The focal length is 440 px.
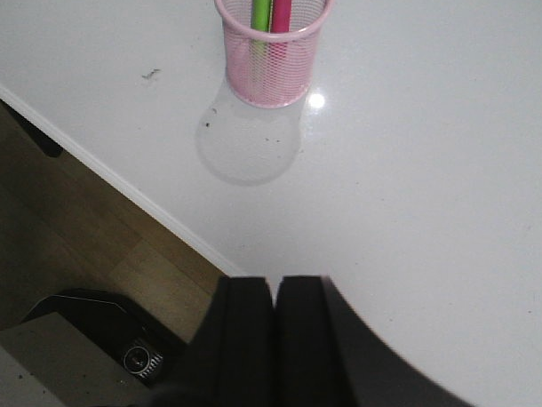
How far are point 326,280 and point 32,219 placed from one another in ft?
4.144

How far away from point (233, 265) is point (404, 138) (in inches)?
7.49

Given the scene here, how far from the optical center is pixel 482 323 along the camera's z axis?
0.346 metres

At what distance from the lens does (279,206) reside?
370 millimetres

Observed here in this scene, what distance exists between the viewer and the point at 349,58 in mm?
419

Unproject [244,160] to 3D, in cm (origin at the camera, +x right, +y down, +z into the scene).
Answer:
(-2.3, -3.8, 38.2)

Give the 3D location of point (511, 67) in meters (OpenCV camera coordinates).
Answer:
(0.231, -0.130, 0.423)

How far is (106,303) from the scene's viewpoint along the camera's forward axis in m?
1.099

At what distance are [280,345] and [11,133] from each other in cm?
141.4

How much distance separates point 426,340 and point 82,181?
110.7 centimetres

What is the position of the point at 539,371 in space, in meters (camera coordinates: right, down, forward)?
(0.202, 0.126, 0.336)

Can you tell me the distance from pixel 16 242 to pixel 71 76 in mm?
936

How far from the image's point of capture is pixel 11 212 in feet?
3.911

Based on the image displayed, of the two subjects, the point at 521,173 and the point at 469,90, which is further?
the point at 469,90

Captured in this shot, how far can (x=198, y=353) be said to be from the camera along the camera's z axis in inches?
3.34

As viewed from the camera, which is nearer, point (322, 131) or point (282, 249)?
point (282, 249)

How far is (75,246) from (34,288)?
14.0cm

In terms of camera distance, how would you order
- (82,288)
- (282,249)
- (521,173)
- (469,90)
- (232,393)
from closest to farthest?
(232,393)
(282,249)
(521,173)
(469,90)
(82,288)

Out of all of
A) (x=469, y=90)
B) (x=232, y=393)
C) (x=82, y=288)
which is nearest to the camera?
(x=232, y=393)

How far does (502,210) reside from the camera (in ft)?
1.234

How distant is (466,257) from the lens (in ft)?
1.188

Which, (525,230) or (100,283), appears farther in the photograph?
(100,283)

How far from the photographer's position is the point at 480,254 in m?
0.363
